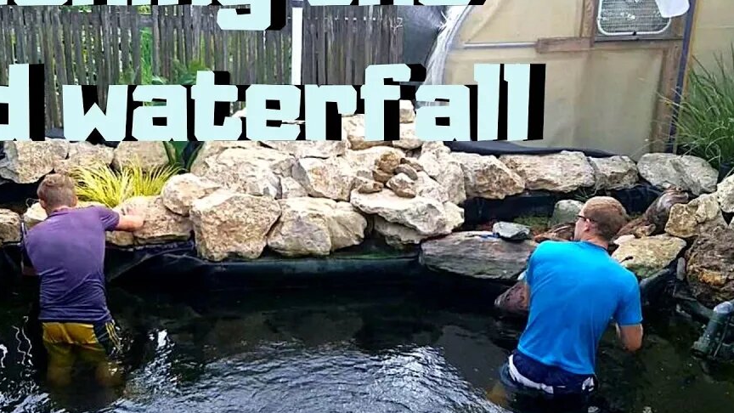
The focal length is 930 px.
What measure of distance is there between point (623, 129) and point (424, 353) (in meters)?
3.33

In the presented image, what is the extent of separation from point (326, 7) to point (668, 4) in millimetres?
2575

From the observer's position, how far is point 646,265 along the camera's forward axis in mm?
5638

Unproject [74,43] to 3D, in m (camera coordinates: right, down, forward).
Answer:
(-2.22, -1.24, 7.02)

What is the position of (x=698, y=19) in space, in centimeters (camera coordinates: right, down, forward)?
(251, -142, 723)

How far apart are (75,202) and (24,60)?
2.74 meters

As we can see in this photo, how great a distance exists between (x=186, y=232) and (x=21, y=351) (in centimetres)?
133

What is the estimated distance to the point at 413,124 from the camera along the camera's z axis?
6876 mm

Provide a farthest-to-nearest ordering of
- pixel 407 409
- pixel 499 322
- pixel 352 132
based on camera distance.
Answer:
pixel 352 132 → pixel 499 322 → pixel 407 409

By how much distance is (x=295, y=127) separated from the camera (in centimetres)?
679

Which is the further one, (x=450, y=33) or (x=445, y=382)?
(x=450, y=33)

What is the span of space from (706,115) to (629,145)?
0.87 metres

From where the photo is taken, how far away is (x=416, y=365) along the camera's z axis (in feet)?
16.1

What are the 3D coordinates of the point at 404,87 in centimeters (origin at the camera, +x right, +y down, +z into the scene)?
(29, -92, 731)

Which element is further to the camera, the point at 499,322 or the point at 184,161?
the point at 184,161

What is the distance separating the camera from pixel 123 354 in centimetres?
477

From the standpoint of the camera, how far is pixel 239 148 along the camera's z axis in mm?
6482

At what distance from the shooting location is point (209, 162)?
249 inches

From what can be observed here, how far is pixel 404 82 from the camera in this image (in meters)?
7.35

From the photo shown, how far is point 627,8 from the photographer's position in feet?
23.5

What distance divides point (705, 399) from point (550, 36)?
11.1 feet

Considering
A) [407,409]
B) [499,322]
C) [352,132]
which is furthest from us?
[352,132]
